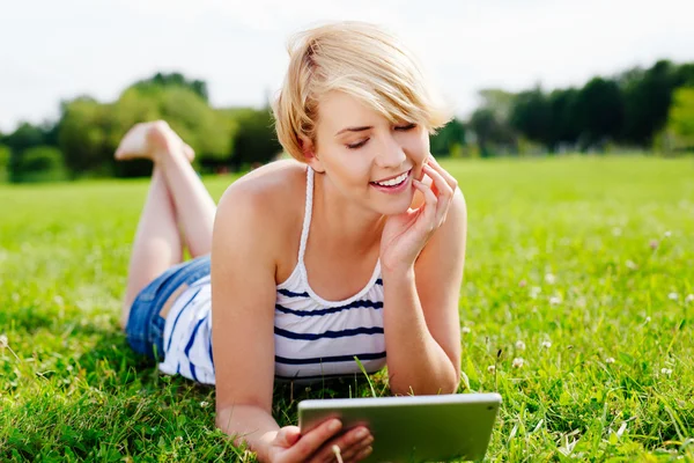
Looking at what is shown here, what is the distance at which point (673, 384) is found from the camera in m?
2.57

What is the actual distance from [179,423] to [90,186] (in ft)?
119

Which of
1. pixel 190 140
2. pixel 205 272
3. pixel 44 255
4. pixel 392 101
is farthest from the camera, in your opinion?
pixel 190 140

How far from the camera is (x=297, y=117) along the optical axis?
7.64 ft

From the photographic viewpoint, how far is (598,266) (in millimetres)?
4949

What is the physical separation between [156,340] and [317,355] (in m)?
1.12

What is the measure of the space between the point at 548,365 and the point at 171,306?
1.88 metres

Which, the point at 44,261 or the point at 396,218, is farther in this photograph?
the point at 44,261

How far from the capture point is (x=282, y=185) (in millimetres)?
2557

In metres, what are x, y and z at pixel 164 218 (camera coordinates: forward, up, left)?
(4.34, 0.08, 1.14)

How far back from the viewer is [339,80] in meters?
2.16

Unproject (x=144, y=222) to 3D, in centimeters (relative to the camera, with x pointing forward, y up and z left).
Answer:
(431, 5, 126)

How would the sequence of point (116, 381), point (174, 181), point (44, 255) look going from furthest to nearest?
1. point (44, 255)
2. point (174, 181)
3. point (116, 381)

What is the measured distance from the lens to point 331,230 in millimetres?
2658

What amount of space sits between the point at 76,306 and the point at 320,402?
3238mm

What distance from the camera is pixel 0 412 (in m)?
2.50

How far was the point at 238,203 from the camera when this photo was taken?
244cm

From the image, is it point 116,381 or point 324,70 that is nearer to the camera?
point 324,70

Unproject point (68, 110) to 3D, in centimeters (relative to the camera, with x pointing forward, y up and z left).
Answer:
(7388, 1290, 2970)

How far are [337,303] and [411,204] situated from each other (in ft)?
1.66

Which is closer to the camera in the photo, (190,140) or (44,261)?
(44,261)

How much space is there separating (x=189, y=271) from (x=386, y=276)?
162 cm

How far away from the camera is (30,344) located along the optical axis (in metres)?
3.71
